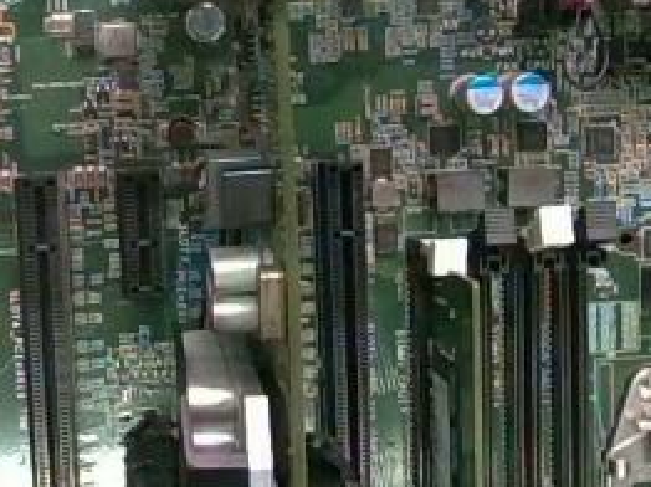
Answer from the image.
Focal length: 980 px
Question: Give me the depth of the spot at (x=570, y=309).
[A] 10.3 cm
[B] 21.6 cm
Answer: B

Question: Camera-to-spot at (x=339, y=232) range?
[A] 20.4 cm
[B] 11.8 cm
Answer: A

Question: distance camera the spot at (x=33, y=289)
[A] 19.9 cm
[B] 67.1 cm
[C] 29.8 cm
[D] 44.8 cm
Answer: A

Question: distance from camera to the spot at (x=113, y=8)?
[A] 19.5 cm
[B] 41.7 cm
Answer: A

